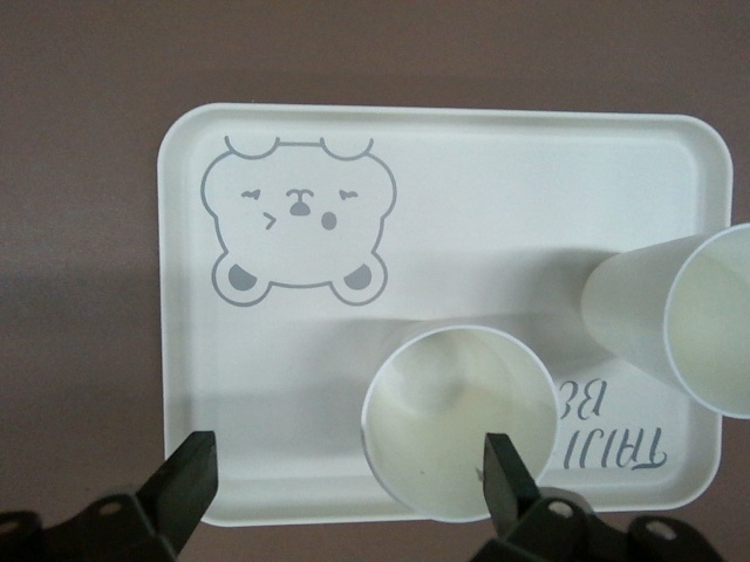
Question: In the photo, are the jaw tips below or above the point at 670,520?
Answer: above

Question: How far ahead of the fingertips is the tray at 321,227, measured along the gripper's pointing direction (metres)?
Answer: 0.089

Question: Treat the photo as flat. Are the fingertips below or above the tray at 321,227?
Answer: below

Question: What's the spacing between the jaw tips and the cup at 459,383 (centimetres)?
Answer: 10.6

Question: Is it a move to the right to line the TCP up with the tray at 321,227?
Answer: no

